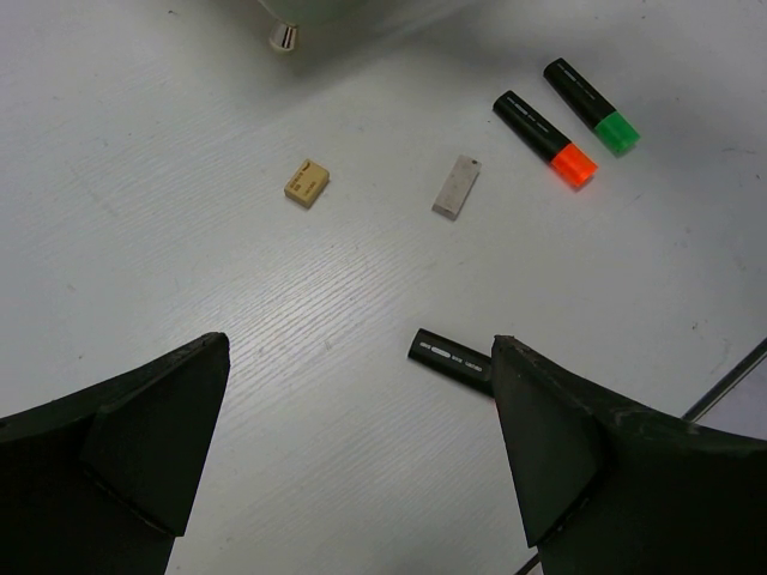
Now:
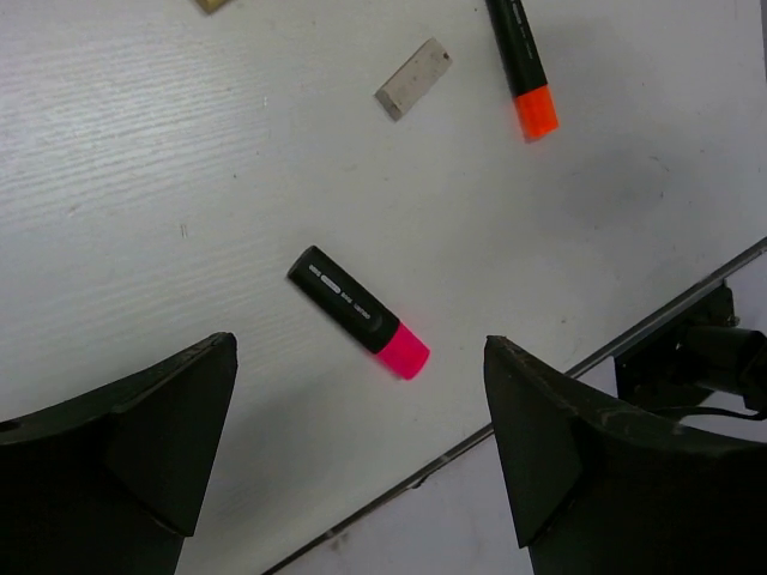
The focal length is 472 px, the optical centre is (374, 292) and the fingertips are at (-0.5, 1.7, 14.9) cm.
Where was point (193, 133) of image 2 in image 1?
[317, 281]
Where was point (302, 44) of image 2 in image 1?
[370, 200]
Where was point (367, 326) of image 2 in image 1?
[482, 377]
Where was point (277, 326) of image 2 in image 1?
[412, 397]
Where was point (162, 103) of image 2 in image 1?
[295, 270]
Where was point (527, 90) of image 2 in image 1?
[556, 153]
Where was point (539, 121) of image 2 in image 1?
[579, 171]
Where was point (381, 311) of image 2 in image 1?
[487, 361]
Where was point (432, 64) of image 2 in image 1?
[465, 172]
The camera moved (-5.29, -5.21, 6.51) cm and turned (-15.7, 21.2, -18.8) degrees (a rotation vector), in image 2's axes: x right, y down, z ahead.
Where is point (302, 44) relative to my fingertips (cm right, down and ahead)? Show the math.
Same point in image 1: (370, 200)
Lens distortion: small
With the camera's turn undone = (370, 200) rotated by (15.7, -21.2, 18.8) degrees = (239, 17)
Disparity in x = 239 - 302 = -63 px
Pixels from centre = 239 - 374 = -135 px
Depth = (focal length * move right - pixels from centre * move ahead) / disparity = (472 * (-5.29) - (-135) * 6.51) / (-63) = (-2496.88 - (-878.85)) / (-63) = -1618.03 / (-63) = 25.7 cm
Right of the camera = (x - centre x) * depth / focal length = (302 - 374) * 25.7 / 472 = -3.9 cm
Down from the camera = (y - centre y) * depth / focal length = (44 - 292) * 25.7 / 472 = -13.5 cm
Offset = (right, down, depth) - fingertips = (-3.9, -13.5, 25.7) - (-0.5, 1.7, 14.9) = (-3.4, -15.2, 10.8) cm
Would the fingertips close on that exact spot? no
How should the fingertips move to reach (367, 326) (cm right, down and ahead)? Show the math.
Same point in image 1: (482, 377)
Lens distortion: small
With the camera's turn undone = (482, 377) rotated by (15.7, -21.2, 18.8) degrees = (296, 248)
Disparity in y = 248 - 326 = -78 px
Pixels from centre = 248 - 292 = -44 px
Depth = (focal length * move down - pixels from centre * move ahead) / disparity = (472 * (-5.21) - (-44) * 6.51) / (-78) = (-2459.12 - (-286.44)) / (-78) = -2172.68 / (-78) = 27.9 cm
Right of the camera = (x - centre x) * depth / focal length = (367 - 374) * 27.9 / 472 = -0.4 cm
Down from the camera = (y - centre y) * depth / focal length = (326 - 292) * 27.9 / 472 = 2.0 cm
Offset = (right, down, depth) - fingertips = (-0.4, 2.0, 27.9) - (-0.5, 1.7, 14.9) = (0.1, 0.3, 13.0) cm
Would the fingertips close on that exact spot? no
